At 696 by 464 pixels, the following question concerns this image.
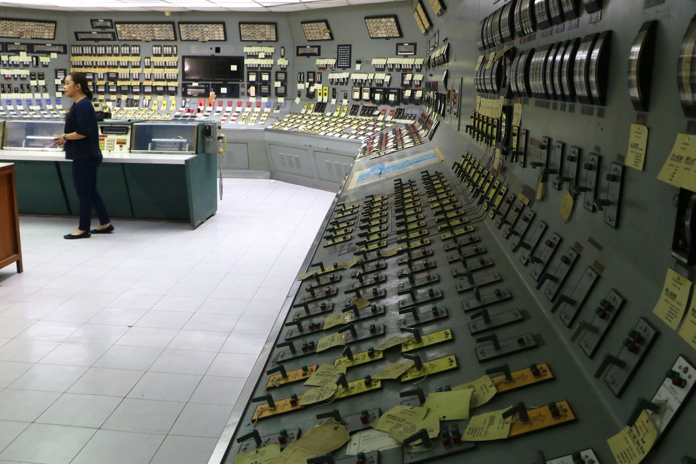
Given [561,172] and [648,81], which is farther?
[561,172]

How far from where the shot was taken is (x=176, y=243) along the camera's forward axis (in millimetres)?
6540

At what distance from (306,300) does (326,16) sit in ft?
27.9

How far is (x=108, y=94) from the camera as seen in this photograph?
39.1 ft

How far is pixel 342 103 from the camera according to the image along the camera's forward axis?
10271mm

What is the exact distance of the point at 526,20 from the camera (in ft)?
7.45

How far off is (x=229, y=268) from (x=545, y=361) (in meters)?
4.58

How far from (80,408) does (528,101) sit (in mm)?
2763

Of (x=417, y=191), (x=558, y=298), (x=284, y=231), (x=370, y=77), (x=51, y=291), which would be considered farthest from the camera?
(x=370, y=77)

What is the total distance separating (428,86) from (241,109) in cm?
486

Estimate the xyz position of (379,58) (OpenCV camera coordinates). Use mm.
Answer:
(520, -2839, 9581)

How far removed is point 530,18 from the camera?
2199mm

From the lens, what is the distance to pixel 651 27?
130 centimetres

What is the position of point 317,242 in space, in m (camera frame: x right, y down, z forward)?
(-0.18, 0.06, 3.31)

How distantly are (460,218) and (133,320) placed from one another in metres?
2.76

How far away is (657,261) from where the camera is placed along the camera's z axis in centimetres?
124

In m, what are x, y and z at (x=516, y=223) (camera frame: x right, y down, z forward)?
(0.63, -0.03, 2.19)

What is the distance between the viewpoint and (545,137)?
2109 millimetres

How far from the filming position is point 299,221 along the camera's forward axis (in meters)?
7.73

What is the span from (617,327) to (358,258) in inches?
59.1

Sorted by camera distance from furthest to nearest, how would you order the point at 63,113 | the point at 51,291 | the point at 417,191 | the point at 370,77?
the point at 63,113 → the point at 370,77 → the point at 51,291 → the point at 417,191

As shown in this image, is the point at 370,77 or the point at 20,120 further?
the point at 370,77

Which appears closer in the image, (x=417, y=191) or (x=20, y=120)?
(x=417, y=191)
